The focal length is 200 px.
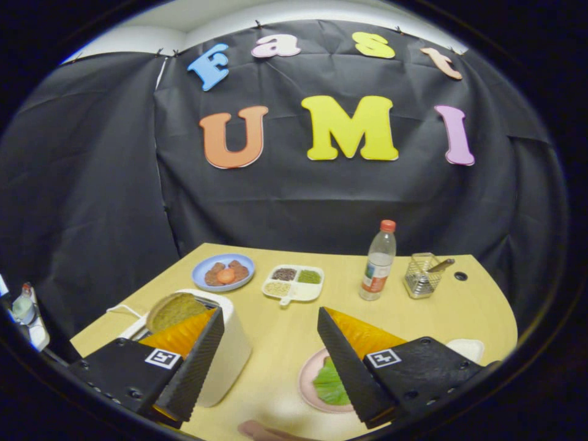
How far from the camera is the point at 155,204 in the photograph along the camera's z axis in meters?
0.822

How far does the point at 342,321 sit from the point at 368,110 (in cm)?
81.1

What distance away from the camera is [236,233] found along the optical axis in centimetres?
87.3

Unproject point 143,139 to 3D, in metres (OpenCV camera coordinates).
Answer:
(-0.741, -0.478, 0.682)

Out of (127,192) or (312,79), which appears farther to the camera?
(127,192)

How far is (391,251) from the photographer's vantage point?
397 mm

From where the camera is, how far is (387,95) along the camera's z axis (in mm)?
574

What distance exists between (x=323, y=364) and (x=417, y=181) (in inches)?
30.45

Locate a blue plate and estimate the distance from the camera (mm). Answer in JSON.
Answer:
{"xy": [222, 272], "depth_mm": 544}

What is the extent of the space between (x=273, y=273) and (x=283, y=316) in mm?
181

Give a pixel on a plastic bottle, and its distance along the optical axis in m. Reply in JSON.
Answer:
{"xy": [377, 262], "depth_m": 0.411}

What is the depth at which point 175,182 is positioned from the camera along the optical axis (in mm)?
830

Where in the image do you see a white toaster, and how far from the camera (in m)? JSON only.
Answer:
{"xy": [229, 352], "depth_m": 0.212}

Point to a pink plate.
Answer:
(309, 383)

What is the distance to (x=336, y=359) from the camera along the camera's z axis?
0.089 m

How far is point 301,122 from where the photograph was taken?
27.00 inches

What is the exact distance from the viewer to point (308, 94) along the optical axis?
635mm

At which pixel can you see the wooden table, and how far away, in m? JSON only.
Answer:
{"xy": [278, 331], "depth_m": 0.365}

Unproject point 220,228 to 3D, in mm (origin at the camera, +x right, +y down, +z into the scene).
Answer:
(-339, 43, 874)

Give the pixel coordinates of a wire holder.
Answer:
(423,275)

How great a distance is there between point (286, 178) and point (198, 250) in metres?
0.509

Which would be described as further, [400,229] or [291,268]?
[400,229]
